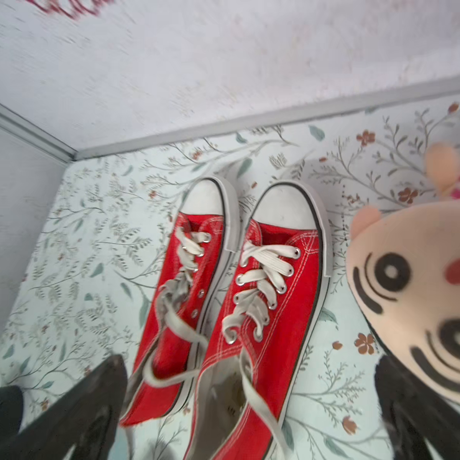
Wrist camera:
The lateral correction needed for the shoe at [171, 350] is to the left.
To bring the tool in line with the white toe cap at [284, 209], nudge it right.
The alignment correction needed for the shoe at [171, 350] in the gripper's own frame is 7.7 centimeters left and 11.8 centimeters down.
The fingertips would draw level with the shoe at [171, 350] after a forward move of 10.4 centimeters.
